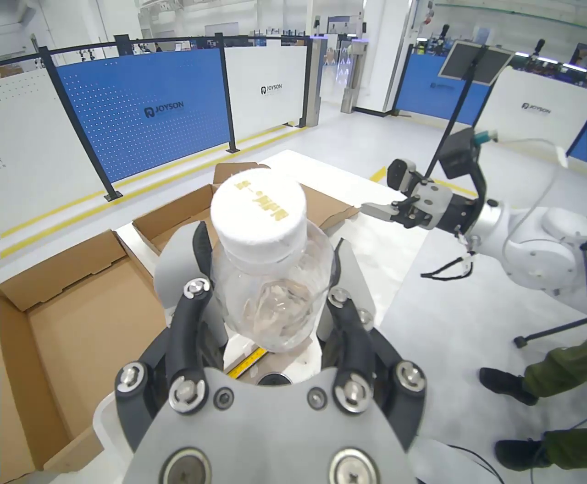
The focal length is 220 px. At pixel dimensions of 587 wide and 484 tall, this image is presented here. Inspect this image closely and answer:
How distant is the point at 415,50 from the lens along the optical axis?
3.496 m

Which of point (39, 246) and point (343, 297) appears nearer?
point (343, 297)

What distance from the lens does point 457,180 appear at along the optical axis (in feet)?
8.010

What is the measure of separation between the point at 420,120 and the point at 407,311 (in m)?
4.488

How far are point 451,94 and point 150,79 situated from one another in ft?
14.990

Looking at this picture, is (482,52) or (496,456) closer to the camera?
(496,456)

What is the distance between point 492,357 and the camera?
1.053 m

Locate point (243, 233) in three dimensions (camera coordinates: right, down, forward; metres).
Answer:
(-0.011, -0.004, 0.073)

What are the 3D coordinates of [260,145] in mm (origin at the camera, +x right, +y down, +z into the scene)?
(-247, -1405, 3098)

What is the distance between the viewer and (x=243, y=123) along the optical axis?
294.8 cm

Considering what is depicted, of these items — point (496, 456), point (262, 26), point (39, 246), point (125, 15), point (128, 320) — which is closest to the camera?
point (128, 320)

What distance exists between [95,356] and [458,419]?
1.324 m

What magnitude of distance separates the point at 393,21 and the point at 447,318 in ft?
14.742

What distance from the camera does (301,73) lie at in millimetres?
3290

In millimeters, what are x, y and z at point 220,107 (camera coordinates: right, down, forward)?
(-671, -1620, 2546)

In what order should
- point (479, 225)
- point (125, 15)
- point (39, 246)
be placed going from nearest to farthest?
point (479, 225) < point (39, 246) < point (125, 15)

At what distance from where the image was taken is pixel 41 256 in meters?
1.526

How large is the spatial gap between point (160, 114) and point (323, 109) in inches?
141.15

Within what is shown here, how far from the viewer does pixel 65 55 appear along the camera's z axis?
1.341 meters

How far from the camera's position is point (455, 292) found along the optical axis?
1347 millimetres

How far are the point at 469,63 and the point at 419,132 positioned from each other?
8.651 feet

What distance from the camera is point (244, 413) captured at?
0.055 m

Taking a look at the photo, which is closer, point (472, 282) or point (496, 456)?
point (496, 456)
